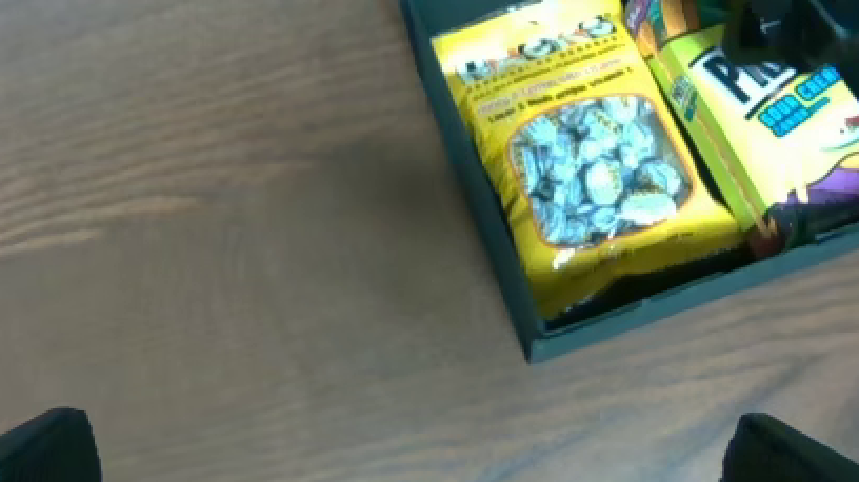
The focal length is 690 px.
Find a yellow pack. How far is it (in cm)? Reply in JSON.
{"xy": [615, 215], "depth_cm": 33.5}
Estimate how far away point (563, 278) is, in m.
0.336
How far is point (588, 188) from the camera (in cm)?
33.9
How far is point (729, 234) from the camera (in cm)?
33.3
